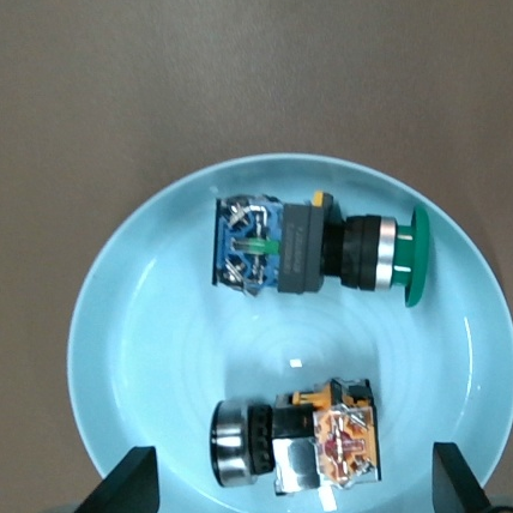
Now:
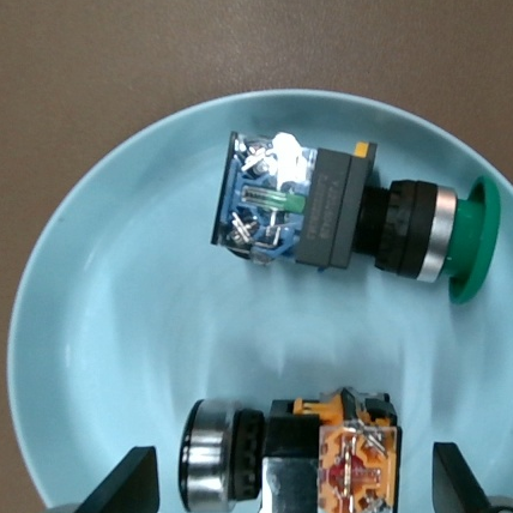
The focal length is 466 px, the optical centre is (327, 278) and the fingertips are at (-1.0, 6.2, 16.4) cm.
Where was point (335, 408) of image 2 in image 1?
[325, 396]
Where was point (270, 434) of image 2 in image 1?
[277, 422]
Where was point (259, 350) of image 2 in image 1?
[262, 357]
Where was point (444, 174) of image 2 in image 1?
[389, 203]
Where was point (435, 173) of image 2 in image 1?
[383, 203]
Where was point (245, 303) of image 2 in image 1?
[246, 322]
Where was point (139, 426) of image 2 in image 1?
[176, 426]
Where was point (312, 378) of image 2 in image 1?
[307, 373]
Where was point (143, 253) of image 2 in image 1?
[161, 291]
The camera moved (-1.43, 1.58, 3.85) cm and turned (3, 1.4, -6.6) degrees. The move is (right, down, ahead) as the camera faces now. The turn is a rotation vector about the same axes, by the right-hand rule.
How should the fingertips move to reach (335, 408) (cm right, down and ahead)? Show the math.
Match in image 1: (325, 396)
Lens distortion: small
With the camera's turn undone = (325, 396) rotated by (-3, -1.4, 6.6) degrees = (298, 421)
Parallax in x = 298 - 335 = -37 px
Pixels from centre = 298 - 327 = -29 px
Depth = (focal length · move right - pixels from centre · move ahead) / parallax = (466 · (-1.43) - (-29) · 3.85) / (-37) = (-666.38 - (-111.65)) / (-37) = -554.73 / (-37) = 15.0 cm
Right of the camera = (x - centre x) · depth / focal length = (335 - 327) · 15.0 / 466 = 0.3 cm
Down from the camera = (y - centre y) · depth / focal length = (408 - 278) · 15.0 / 466 = 4.2 cm
From the fingertips = (right, down, depth) - fingertips = (0.3, 4.2, 15.0) - (-1.0, 6.2, 16.4) = (1.3, -2.0, -1.4) cm
Between the fingers? no
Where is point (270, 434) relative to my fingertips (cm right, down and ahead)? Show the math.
Match in image 1: (277, 422)
Lens distortion: small
With the camera's turn undone = (277, 422) rotated by (-3, -1.4, 6.6) degrees = (246, 442)
Parallax in x = 246 - 270 = -24 px
Pixels from centre = 246 - 327 = -81 px
Depth = (focal length · move right - pixels from centre · move ahead) / parallax = (466 · (-1.43) - (-81) · 3.85) / (-24) = (-666.38 - (-311.85)) / (-24) = -354.53 / (-24) = 14.8 cm
Right of the camera = (x - centre x) · depth / focal length = (270 - 327) · 14.8 / 466 = -1.8 cm
Down from the camera = (y - centre y) · depth / focal length = (434 - 278) · 14.8 / 466 = 5.0 cm
From the fingertips = (right, down, depth) - fingertips = (-1.8, 5.0, 14.8) - (-1.0, 6.2, 16.4) = (-0.8, -1.2, -1.6) cm
Between the fingers? maybe
